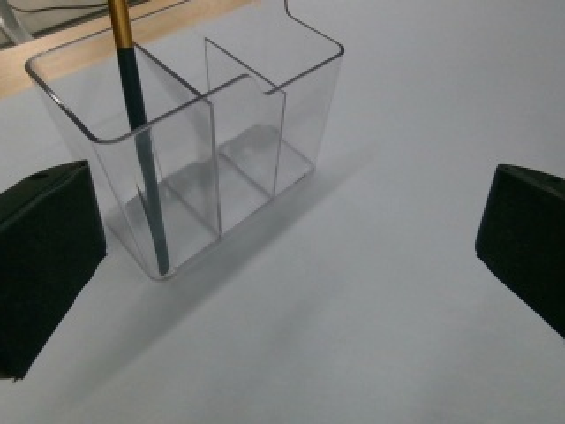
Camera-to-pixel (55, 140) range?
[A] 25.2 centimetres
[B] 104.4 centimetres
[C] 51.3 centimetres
A
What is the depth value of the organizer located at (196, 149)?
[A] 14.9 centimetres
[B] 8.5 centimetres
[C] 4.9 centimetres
A
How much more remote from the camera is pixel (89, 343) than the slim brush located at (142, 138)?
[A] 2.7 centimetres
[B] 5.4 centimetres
B
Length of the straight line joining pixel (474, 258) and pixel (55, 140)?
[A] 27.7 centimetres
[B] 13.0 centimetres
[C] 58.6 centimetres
A
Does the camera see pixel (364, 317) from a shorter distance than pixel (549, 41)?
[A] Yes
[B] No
A
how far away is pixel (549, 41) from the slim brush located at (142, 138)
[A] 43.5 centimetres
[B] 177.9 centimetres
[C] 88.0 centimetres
A
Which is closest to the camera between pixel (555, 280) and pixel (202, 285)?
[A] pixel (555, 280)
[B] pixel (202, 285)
A
